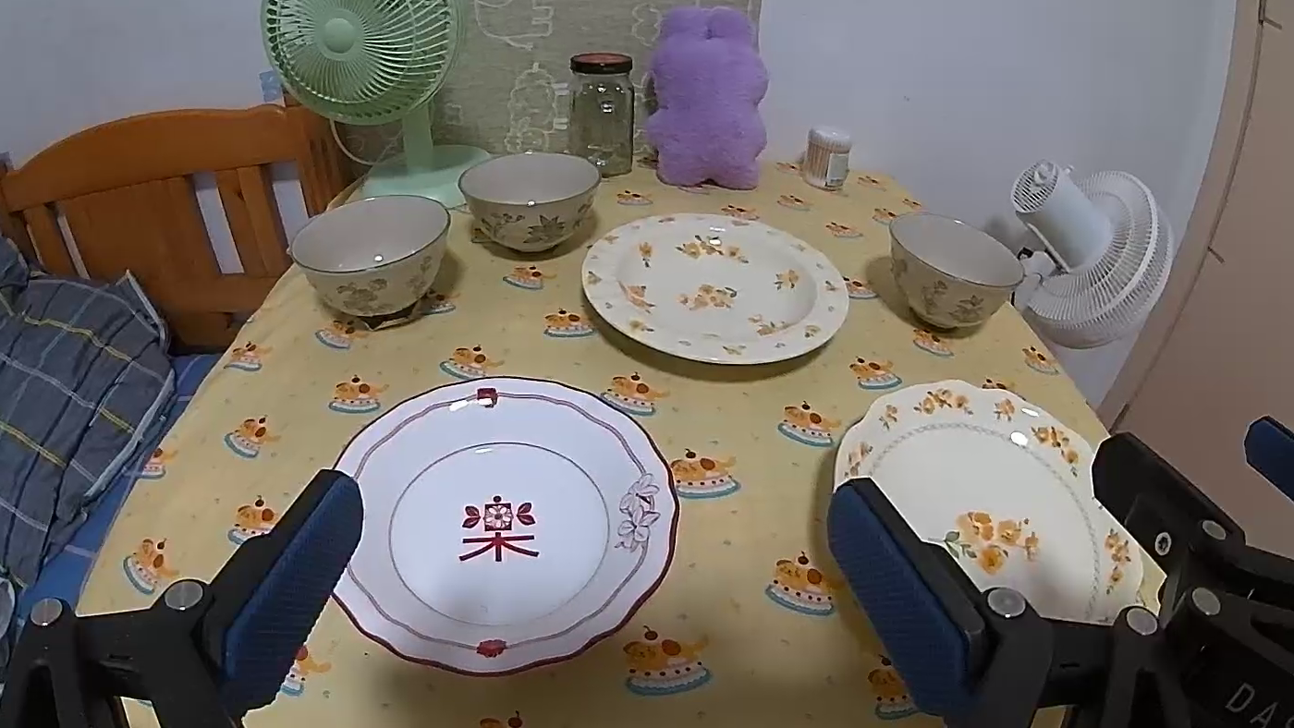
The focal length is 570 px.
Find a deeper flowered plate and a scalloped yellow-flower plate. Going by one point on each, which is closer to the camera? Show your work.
Deeper flowered plate: pixel (715, 286), depth ≈ 46.7 cm
Scalloped yellow-flower plate: pixel (988, 493), depth ≈ 27.8 cm
Compare the depths: 27.8 < 46.7
Closer: scalloped yellow-flower plate
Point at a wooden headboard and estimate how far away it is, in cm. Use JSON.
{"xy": [152, 193], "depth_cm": 72.7}
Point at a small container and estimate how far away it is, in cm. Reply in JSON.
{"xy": [829, 155], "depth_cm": 63.8}
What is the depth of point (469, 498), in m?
0.293
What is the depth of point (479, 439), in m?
0.321
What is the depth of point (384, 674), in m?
0.210
